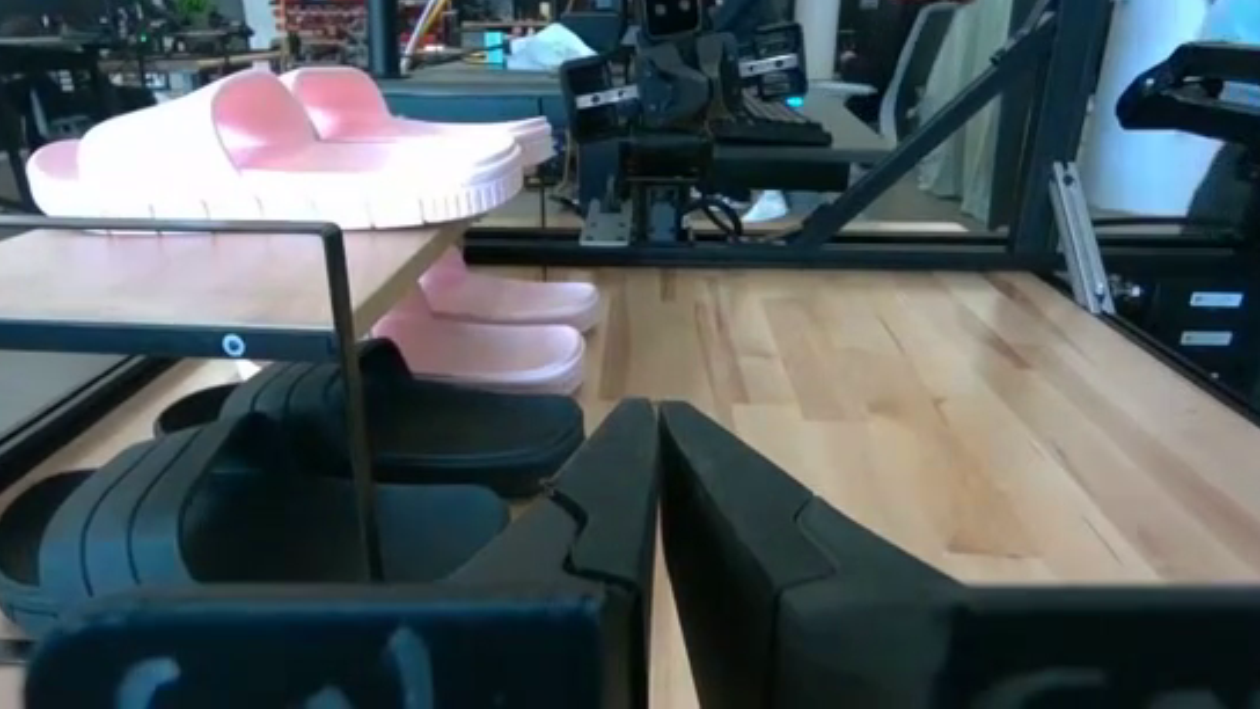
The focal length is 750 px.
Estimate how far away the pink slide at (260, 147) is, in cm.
36.6
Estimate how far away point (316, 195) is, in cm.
35.3
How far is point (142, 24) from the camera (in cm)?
344.1
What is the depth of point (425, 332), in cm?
51.6
